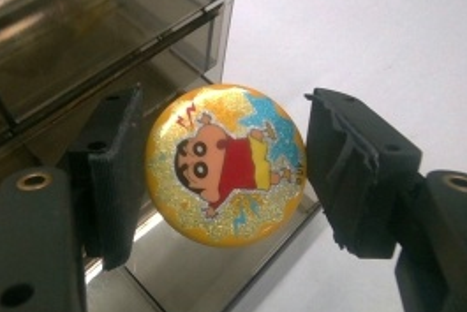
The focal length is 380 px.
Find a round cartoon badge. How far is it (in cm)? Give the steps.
Pixel: (224, 147)
Opposite edges: (226, 85), (226, 245)
Size in pixels = 245 − 85 = 160 px
Real size ≈ 4.4 cm
Distance = focal length × real size / size in pixels = 380 × 4.4 / 160 = 10.5 cm
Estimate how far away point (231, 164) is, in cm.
10.3
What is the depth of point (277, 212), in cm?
10.5
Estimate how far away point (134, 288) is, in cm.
14.5
